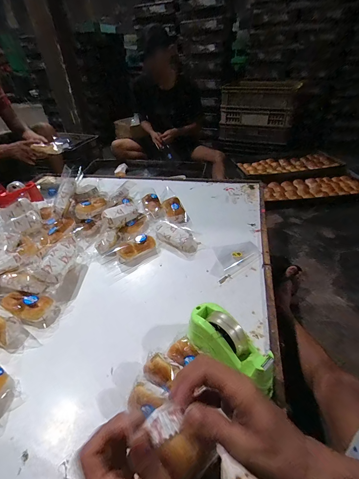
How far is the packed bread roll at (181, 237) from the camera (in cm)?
86.0
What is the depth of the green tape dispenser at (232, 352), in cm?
49.8
